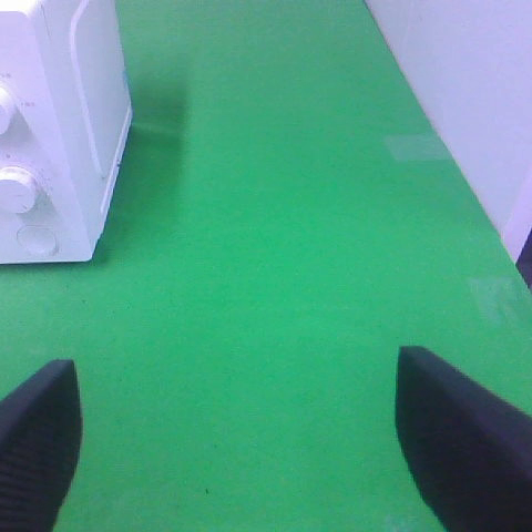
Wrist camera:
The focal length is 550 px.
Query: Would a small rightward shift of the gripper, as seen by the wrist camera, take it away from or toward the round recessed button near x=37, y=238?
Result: away from
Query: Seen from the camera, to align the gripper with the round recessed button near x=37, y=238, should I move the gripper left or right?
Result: left
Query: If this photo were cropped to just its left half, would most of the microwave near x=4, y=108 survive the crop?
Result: yes
